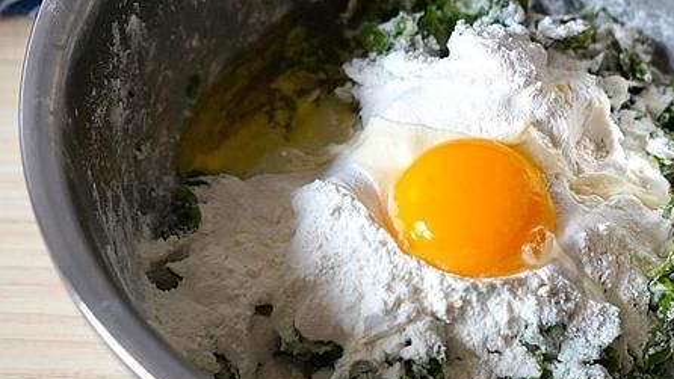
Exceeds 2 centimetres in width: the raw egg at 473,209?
yes

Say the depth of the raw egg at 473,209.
37.7 centimetres

